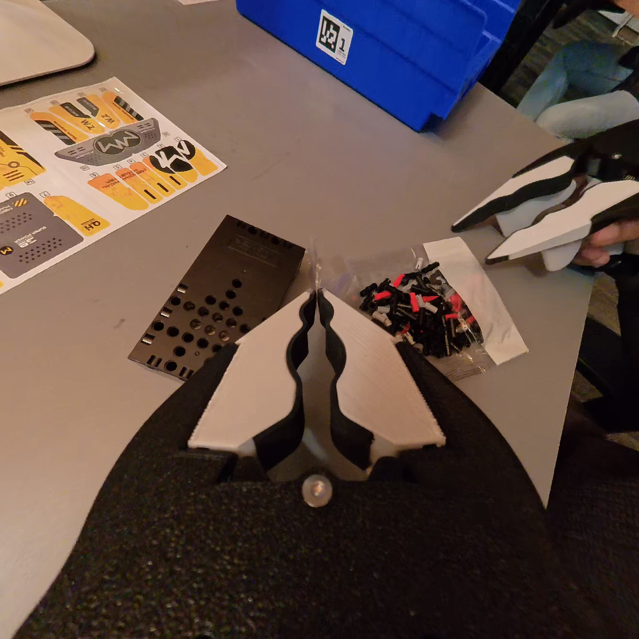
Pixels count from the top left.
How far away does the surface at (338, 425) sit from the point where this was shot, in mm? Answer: Close to 75 mm.
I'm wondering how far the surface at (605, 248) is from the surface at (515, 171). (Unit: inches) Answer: About 6.2 in.
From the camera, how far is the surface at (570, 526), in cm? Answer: That's 17.6 cm.
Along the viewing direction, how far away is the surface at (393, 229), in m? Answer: That's 0.245 m.
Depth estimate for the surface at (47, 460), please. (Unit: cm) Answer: Roughly 12.6 cm.
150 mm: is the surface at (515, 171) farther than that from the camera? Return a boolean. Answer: True
